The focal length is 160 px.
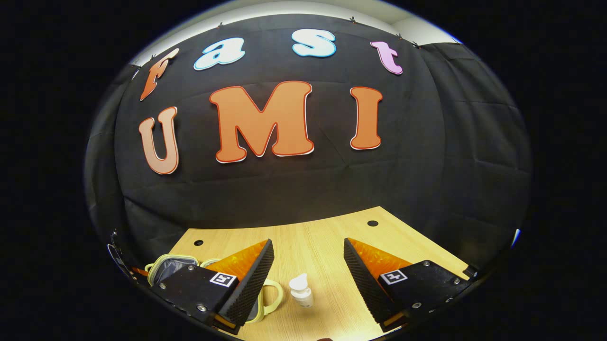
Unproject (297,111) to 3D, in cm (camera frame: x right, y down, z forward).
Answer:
(-2.2, -24.6, 47.7)

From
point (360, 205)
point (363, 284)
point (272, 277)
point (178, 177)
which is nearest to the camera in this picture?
point (363, 284)

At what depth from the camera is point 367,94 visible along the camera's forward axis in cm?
49.8

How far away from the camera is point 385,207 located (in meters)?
0.77

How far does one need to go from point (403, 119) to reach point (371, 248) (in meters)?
0.74

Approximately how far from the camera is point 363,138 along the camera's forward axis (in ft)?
1.87

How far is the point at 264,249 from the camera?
0.12 metres

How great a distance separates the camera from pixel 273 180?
1.854 feet

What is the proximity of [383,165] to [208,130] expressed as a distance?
753 millimetres

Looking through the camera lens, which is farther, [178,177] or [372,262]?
[178,177]

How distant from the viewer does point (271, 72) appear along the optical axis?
0.41 metres

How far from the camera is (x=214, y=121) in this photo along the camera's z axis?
1.412 feet

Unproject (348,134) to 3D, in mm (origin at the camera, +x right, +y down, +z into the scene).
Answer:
(175, -180, 551)

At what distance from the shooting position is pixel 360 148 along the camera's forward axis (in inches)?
23.05

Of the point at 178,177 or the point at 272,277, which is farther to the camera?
the point at 178,177

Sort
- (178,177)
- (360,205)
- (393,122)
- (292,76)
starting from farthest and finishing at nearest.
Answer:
1. (360,205)
2. (393,122)
3. (178,177)
4. (292,76)

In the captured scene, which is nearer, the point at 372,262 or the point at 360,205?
the point at 372,262

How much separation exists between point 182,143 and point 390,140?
2.886 ft

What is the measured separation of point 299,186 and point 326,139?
0.23 meters

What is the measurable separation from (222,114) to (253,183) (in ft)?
1.03

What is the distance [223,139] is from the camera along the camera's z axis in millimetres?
461

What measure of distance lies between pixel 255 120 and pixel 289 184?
11.82 inches

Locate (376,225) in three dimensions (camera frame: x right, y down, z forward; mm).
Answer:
(331, 257, 597)
